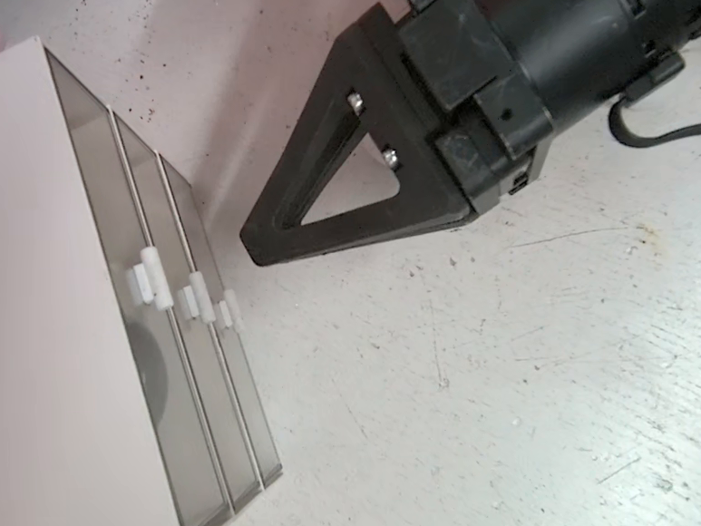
Question: How far apart, point to point, are the surface at column 363, row 51 and the surface at column 598, row 265?
Answer: 16.4 centimeters

Question: What is the depth value of the surface at column 485, row 234?
Answer: 31.0 centimeters

Question: Of the surface at column 587, row 497 and the surface at column 363, row 51, which lies nearer to the camera?
Answer: the surface at column 363, row 51

Question: Tell me how far it is between the surface at column 485, row 234 and the surface at column 188, row 401.
Answer: 17.4 centimeters

Question: Depth to the surface at column 598, row 265, please.
Answer: 30.5 centimeters

Question: Has the surface at column 23, row 8 got more than 50 centimeters of space between it and the camera? (yes/no)
Answer: no

Question: which one closer to camera, the surface at column 264, row 507 or the surface at column 188, row 401?
Answer: the surface at column 188, row 401

Question: Please estimate how far the surface at column 264, row 507 lies from the surface at column 587, row 497.
Answer: 14.8 centimeters

